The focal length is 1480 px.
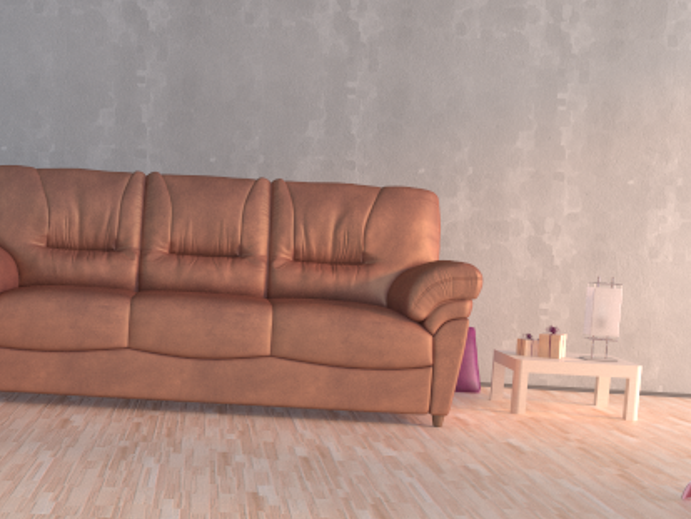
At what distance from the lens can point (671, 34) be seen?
770cm

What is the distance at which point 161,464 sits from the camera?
4.54 meters

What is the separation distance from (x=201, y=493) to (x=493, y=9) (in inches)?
163

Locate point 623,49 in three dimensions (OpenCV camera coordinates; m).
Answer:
(1.36, -1.03, 7.68)

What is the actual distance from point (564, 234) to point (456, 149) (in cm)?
70

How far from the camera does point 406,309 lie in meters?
5.87

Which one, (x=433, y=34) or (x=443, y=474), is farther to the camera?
(x=433, y=34)

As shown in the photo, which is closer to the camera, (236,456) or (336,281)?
(236,456)

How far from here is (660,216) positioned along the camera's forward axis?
7.72 meters

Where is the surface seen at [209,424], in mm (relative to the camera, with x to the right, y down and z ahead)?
(-509, 619, 5520)

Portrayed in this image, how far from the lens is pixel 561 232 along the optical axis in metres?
7.67

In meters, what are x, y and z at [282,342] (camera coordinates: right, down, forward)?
(-0.24, 0.33, 5.80)

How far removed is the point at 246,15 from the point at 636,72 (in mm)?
1964

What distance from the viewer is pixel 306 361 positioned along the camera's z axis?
19.1 ft

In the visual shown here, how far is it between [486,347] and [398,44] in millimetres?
1588

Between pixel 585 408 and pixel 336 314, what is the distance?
1660 mm

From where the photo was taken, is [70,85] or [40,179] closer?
[40,179]

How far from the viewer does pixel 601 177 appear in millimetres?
7686

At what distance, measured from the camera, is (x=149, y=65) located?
294 inches

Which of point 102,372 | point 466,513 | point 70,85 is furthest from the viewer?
point 70,85

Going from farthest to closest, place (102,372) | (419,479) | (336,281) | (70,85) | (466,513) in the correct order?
(70,85) → (336,281) → (102,372) → (419,479) → (466,513)

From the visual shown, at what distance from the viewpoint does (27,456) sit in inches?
178

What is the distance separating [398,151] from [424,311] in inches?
74.3
